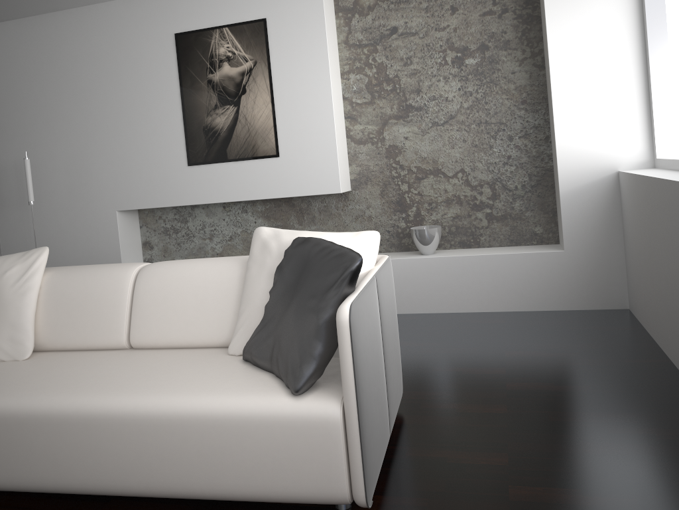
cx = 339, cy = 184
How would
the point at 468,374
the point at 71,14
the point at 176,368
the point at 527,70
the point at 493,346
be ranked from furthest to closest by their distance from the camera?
the point at 71,14, the point at 527,70, the point at 493,346, the point at 468,374, the point at 176,368

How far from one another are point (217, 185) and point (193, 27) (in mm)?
1192

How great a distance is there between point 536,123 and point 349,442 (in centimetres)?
292

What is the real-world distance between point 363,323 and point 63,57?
3940mm

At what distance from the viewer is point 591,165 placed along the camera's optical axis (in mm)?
3685

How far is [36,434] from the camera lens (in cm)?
193

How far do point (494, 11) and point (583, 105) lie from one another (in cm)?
92

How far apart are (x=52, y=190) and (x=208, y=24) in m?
1.90

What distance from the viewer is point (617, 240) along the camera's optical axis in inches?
144

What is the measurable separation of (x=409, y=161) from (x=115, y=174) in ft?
7.57

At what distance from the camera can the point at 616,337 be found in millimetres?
3173

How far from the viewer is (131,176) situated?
4.57 m

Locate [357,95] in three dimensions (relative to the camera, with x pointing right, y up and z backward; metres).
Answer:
(0.13, 0.67, -4.35)

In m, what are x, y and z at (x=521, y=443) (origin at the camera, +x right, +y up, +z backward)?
(0.66, -0.94, -2.12)

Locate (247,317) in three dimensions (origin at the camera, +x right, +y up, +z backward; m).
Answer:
(-0.36, -0.52, -2.28)

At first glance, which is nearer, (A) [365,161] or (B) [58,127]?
(A) [365,161]

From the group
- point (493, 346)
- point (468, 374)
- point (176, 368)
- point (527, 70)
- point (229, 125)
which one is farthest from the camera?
point (229, 125)

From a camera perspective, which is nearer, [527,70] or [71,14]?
[527,70]

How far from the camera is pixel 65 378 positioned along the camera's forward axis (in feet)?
7.01

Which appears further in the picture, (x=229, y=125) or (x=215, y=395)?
(x=229, y=125)

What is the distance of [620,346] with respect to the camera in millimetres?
3014

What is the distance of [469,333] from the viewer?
3485 mm

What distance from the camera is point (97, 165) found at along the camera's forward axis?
15.3ft
